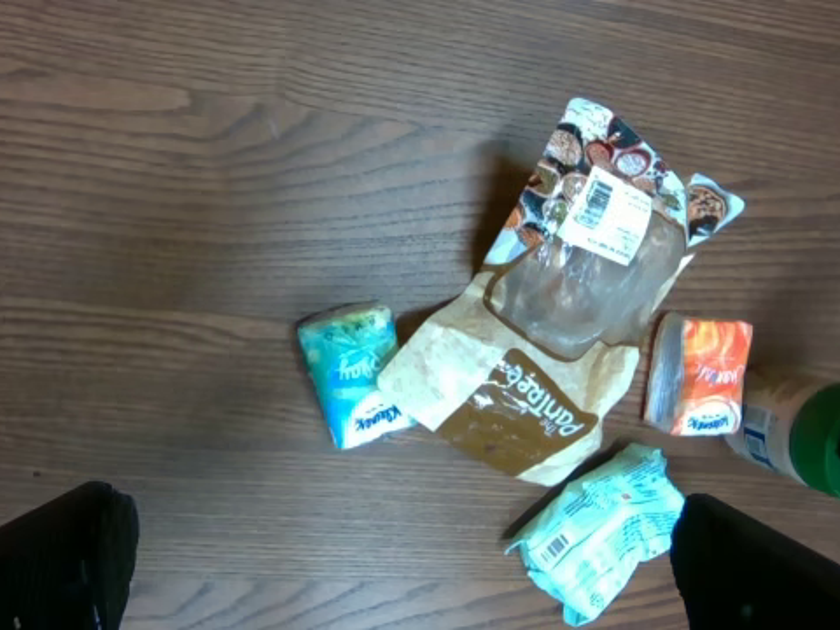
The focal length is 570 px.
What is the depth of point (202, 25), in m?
0.311
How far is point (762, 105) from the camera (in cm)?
37.5
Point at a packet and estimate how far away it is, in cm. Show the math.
Position in the image: (601, 531)
Edge pixels: (541, 588), (664, 473)
Span in the image = √((664 − 541)² + (588 − 473)²) = 168 px
Real span ≈ 11.0 cm
Depth = focal length × real span ÷ span in the image = 570 × 11.0 ÷ 168 = 37.3 cm
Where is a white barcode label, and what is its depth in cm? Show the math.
Position in the image: (604, 224)
Edge pixels: (592, 251), (626, 184)
Span in the image = √((626 − 592)² + (251 − 184)²) = 75 px
Real span ≈ 3.8 cm
Depth = focal length × real span ÷ span in the image = 570 × 3.8 ÷ 75 = 28.9 cm
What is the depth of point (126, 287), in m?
0.316
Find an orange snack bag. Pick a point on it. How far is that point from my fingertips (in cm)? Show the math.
Where the fingertips would meet: at (394, 518), depth ≈ 9.5 cm
Orange snack bag: at (699, 364), depth ≈ 35.1 cm
Forward = object depth − fingertip depth = 35.1 − 9.5 = 25.6 cm
Right of the fingertips ≈ 18.7 cm
Down from the fingertips ≈ -0.4 cm
Straight-line distance = √(forward² + right² + down²) = √(25.6² + 18.7² + (-0.4)²) = 31.7 cm
